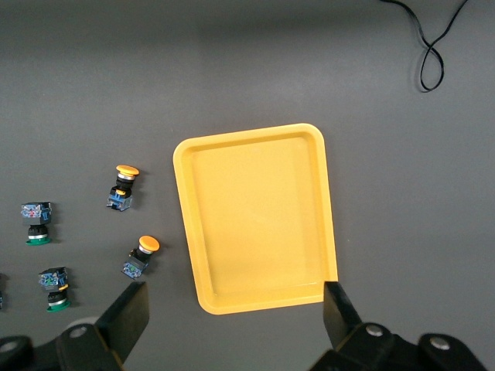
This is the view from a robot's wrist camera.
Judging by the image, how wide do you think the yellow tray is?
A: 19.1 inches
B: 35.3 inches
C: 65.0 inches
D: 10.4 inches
D
